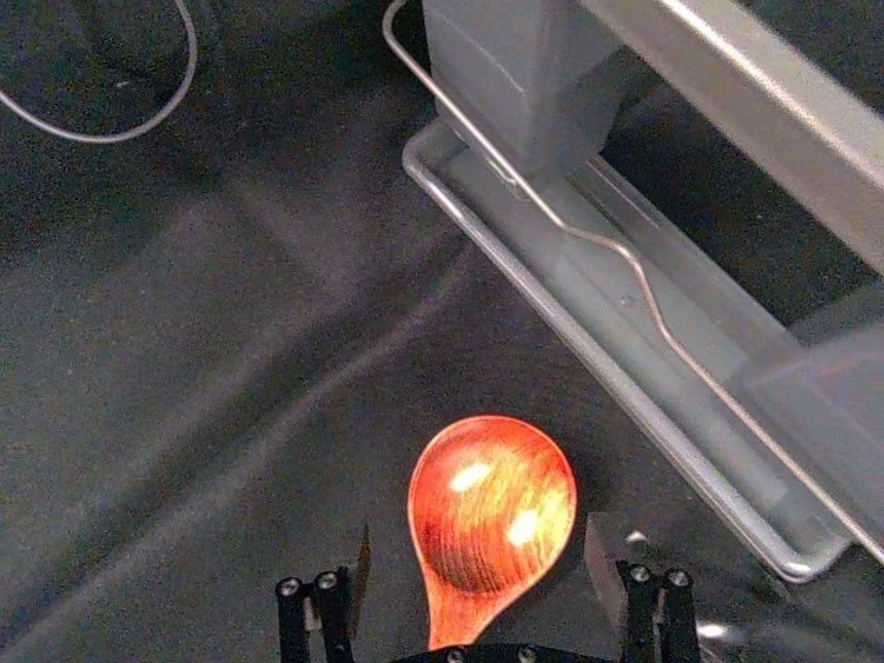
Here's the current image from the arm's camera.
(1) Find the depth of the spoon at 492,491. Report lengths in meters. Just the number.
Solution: 0.202
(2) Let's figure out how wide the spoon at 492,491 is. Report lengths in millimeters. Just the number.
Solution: 61
